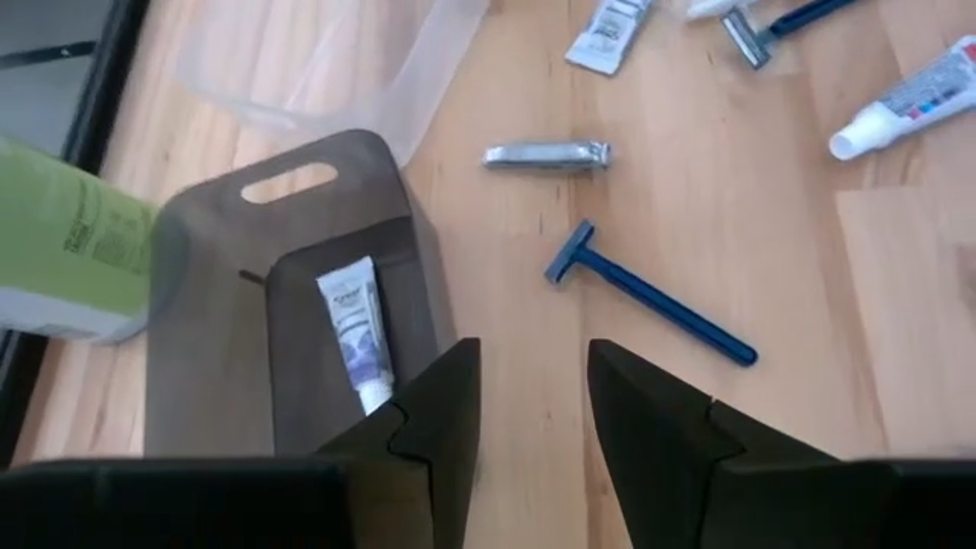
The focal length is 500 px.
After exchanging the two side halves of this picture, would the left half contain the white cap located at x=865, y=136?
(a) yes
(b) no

(a)

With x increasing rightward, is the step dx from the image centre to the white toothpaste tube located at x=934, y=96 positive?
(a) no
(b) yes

(b)

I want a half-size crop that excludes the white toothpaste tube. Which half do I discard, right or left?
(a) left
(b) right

(b)

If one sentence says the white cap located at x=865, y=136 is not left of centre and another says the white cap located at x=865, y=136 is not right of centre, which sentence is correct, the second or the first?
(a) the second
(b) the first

(b)

